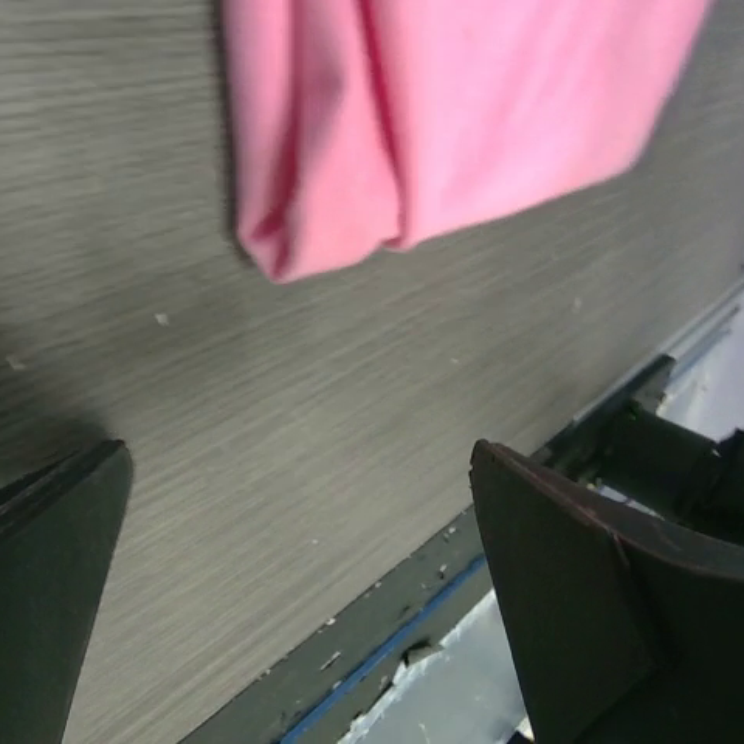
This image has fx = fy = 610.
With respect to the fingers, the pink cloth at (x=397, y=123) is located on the right.
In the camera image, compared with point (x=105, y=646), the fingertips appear higher.
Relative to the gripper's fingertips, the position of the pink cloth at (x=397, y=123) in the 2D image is higher.
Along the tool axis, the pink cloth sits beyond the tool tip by 2.2 inches.
